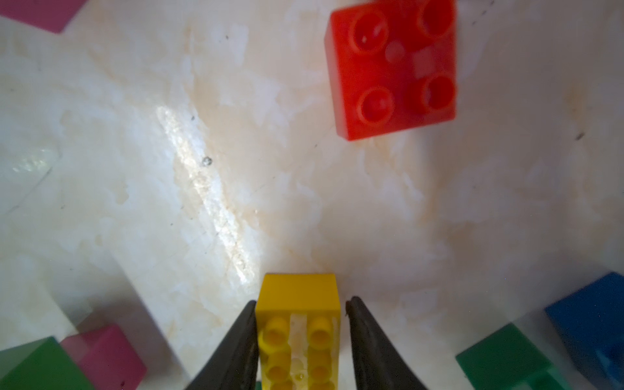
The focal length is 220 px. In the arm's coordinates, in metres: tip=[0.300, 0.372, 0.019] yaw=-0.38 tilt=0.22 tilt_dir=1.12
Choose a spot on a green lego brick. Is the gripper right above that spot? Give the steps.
Green lego brick: pixel (503, 363)
Where the gripper would land: (307, 314)
Gap right in the image ≈ 0.087 m
Gap up in the image ≈ -0.020 m
Image right, in the arm's axes = (cos(yaw), sin(yaw)) = (cos(-0.38), sin(-0.38)) = (0.929, -0.371)
Image up, in the arm's axes = (-sin(yaw), cos(yaw)) = (0.371, 0.929)
Move = gap right * image right + gap up * image up = 0.087 * (0.929, -0.371) + (-0.020) * (0.371, 0.929) = (0.073, -0.051) m
New position = tip + move = (0.300, 0.372) + (0.073, -0.051) = (0.373, 0.321) m
Length of the move = sqrt(0.073^2 + (-0.051)^2) = 0.089 m
Lined up (within 0.02 m)? 0.089 >= 0.02, so no
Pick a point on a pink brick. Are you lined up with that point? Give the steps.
Pink brick: pixel (100, 351)
Where the gripper would land: (307, 314)
Gap right in the image ≈ -0.093 m
Gap up in the image ≈ -0.019 m
Image right, in the arm's axes = (cos(yaw), sin(yaw)) = (cos(-0.38), sin(-0.38)) = (0.929, -0.371)
Image up, in the arm's axes = (-sin(yaw), cos(yaw)) = (0.371, 0.929)
Move = gap right * image right + gap up * image up = -0.093 * (0.929, -0.371) + (-0.019) * (0.371, 0.929) = (-0.093, 0.017) m
New position = tip + move = (0.300, 0.372) + (-0.093, 0.017) = (0.207, 0.389) m
Length of the move = sqrt((-0.093)^2 + 0.017^2) = 0.095 m
Lined up (within 0.02 m)? 0.095 >= 0.02, so no
